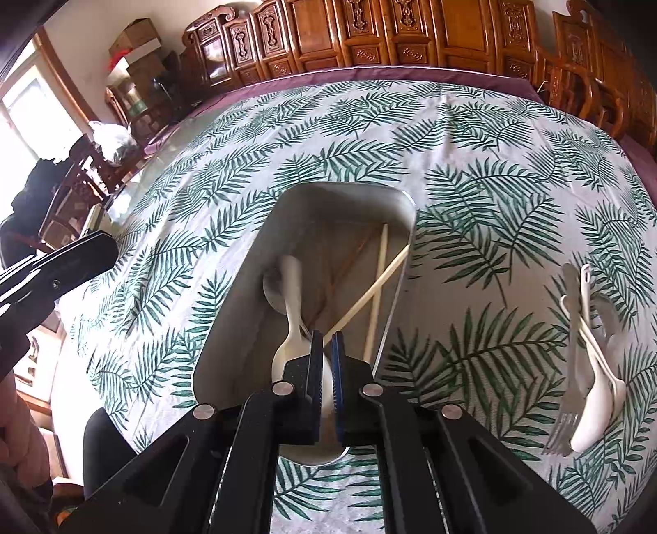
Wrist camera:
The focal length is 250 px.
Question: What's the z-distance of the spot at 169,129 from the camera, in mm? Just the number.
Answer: 1104

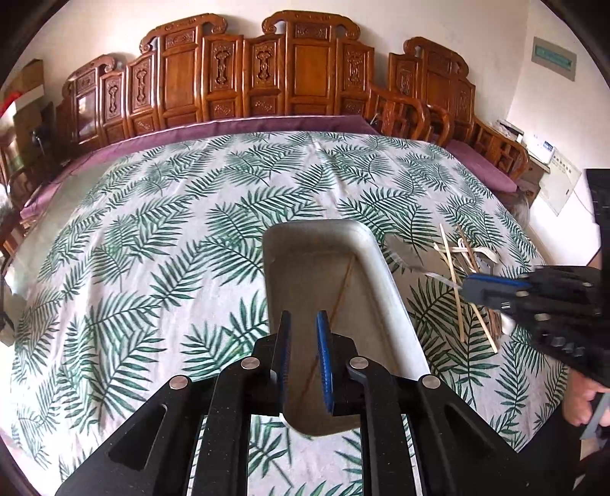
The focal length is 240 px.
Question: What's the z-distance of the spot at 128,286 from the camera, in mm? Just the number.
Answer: 246

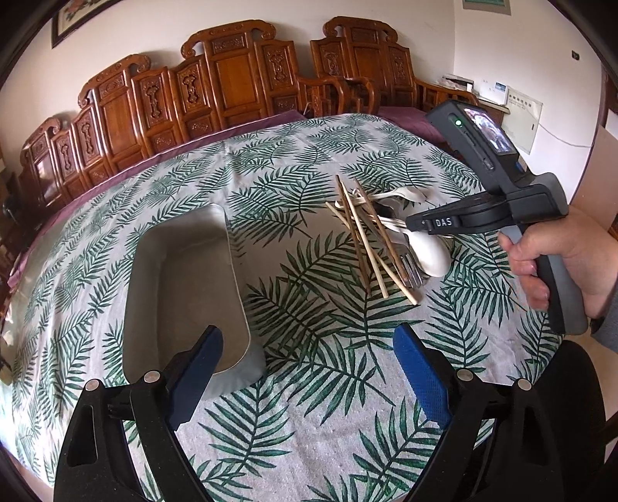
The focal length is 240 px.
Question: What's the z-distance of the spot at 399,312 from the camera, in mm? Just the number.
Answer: 221

